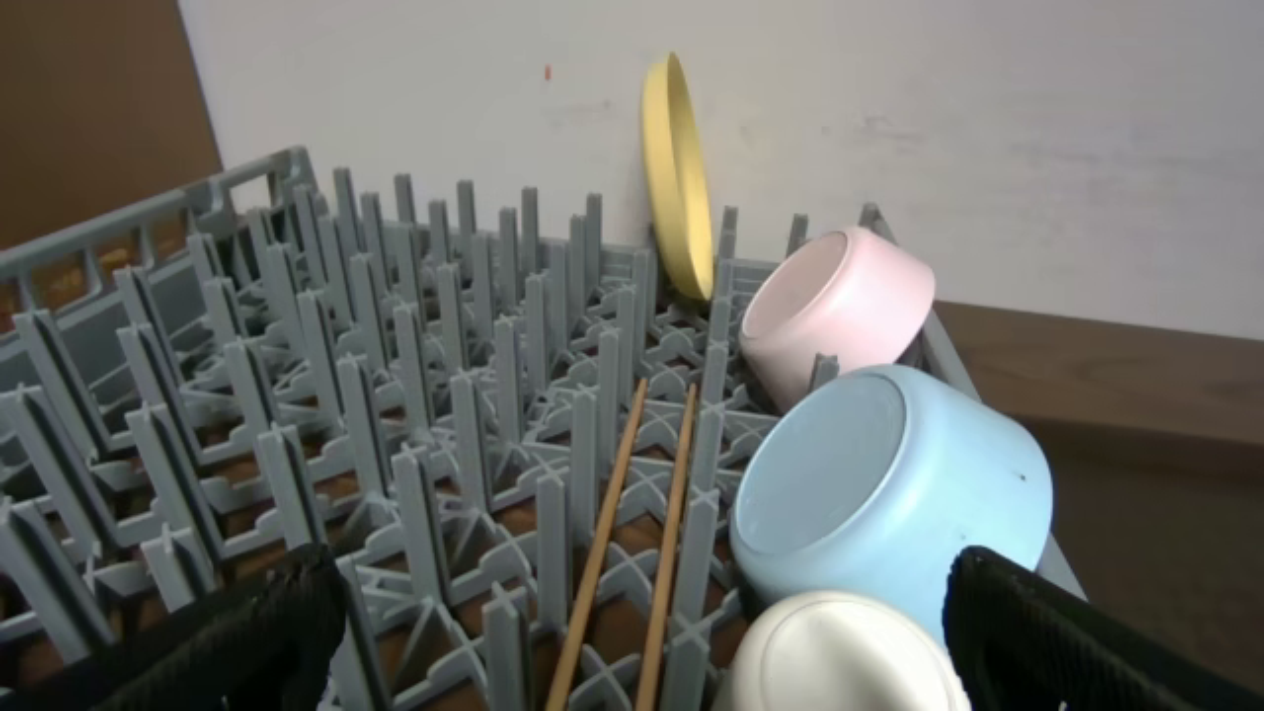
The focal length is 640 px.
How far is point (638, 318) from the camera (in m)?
0.439
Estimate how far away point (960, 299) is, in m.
0.588
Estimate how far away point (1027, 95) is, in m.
0.501
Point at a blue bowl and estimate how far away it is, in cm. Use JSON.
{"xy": [897, 474], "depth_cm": 20.2}
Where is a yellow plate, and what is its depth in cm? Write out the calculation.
Location: (668, 131)
Endpoints: (660, 63), (692, 296)
Apparent size = sqrt((692 - 660)**2 + (296 - 63)**2) = 235 px
Actual size ~ 16.0 cm
Distance from the camera = focal length * actual size / apparent size = 640 * 16.0 / 235 = 43.6 cm
